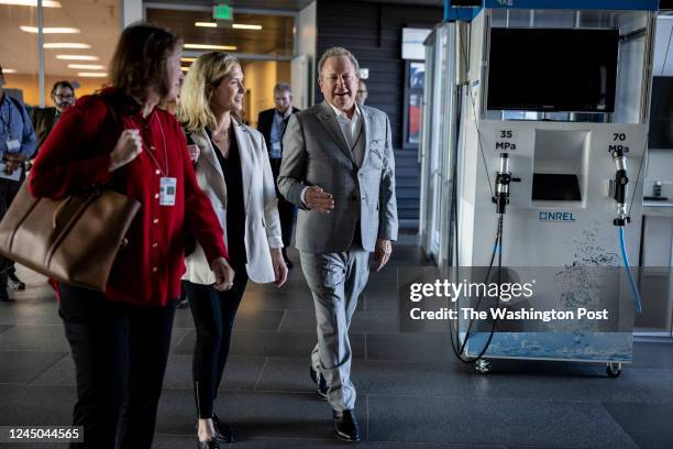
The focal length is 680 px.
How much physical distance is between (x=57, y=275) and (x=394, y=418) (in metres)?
1.82

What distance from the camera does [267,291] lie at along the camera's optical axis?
18.5 ft

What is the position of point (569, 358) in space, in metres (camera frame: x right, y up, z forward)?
(1.26, -0.72, 3.70)

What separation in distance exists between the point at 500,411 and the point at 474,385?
0.35 metres

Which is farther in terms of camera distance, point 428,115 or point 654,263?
point 428,115

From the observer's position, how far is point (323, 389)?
130 inches

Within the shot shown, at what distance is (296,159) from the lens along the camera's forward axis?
2.91 metres

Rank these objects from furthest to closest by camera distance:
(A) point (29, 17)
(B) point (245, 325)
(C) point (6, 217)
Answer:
(A) point (29, 17)
(B) point (245, 325)
(C) point (6, 217)

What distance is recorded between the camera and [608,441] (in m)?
2.87

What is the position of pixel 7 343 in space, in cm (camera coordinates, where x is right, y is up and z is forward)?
(-198, -72, 409)

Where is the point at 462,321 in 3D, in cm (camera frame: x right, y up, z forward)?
(71, -55, 386)

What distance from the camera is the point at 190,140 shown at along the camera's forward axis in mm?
2463

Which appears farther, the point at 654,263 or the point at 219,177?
the point at 654,263

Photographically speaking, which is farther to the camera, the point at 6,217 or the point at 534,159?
the point at 534,159

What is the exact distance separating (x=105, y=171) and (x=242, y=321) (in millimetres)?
3045

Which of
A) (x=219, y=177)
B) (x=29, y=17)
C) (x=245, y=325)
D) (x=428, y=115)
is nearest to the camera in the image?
(x=219, y=177)

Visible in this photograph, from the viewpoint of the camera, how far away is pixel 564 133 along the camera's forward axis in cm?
365

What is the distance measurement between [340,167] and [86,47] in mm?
7691

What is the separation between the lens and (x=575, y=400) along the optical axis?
3.35 meters

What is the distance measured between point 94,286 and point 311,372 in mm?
1885

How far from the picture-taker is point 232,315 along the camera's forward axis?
2.69 meters

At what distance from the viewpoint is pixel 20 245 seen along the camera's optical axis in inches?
67.9

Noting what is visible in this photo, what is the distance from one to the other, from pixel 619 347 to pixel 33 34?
8.10 meters
